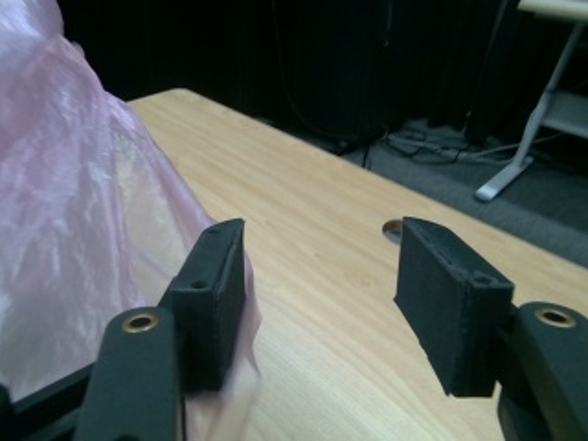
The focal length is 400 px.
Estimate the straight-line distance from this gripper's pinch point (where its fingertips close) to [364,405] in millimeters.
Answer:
226

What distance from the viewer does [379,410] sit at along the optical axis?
0.950 feet

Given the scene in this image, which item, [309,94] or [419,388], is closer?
[419,388]

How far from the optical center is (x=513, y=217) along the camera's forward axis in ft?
5.278

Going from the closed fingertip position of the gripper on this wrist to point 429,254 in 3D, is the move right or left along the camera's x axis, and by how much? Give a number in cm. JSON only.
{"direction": "right", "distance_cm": 2.1}

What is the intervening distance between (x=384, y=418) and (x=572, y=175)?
6.825 feet

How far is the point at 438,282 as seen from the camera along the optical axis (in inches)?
3.17

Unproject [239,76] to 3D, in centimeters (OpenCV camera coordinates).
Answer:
(-23.1, -61.3, 169.1)

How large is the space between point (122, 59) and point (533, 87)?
1788 millimetres

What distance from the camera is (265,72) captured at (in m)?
1.698

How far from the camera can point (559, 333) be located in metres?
0.061

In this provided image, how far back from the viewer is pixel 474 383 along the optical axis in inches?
2.94

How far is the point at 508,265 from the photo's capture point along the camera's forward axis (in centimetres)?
42.1

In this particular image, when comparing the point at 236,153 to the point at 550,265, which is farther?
the point at 236,153

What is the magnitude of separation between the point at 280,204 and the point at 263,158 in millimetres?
115

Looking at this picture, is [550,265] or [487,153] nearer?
[550,265]

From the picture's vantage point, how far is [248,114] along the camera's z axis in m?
1.796

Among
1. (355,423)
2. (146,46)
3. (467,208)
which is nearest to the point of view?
(355,423)

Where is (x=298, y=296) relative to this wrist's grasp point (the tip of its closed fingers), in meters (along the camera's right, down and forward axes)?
(-0.003, 0.065, 0.260)

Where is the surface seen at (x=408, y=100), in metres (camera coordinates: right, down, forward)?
(0.598, -0.629, 2.089)

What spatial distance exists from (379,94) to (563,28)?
79.3 cm

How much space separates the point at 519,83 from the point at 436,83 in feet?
1.286

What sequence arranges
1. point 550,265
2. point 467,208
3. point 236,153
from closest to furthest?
point 550,265 → point 236,153 → point 467,208

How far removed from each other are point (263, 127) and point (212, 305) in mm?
612

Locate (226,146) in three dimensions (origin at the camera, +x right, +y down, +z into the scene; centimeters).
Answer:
(-10.1, -11.2, 59.8)

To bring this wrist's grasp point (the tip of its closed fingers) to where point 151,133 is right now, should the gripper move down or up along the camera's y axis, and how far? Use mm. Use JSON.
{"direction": "up", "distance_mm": 143}

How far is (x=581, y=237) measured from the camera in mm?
1527
